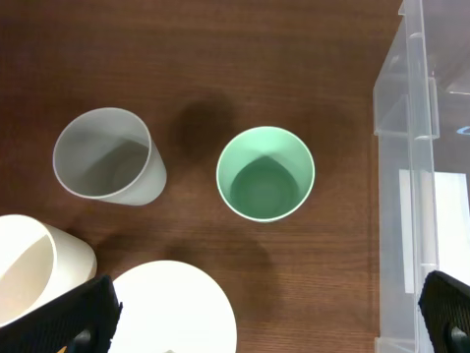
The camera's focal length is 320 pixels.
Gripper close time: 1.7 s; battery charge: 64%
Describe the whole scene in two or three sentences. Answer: Several cups, one grey, one green and one white, sit on a dark brown wooden surface along with a white plate. A clear plastic container stands along the right side. Two black gripper fingers reach in from the bottom corners.
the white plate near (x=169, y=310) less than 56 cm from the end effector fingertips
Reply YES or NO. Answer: YES.
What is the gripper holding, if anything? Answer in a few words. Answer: It is holding nothing.
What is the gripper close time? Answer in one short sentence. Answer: The gripper close time is 1.7 s.
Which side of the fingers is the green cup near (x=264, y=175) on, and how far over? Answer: Should be 0.8 cm to the left.
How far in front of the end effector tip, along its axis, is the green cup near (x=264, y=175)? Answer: About 22.7 cm along the axis.
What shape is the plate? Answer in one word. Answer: Round
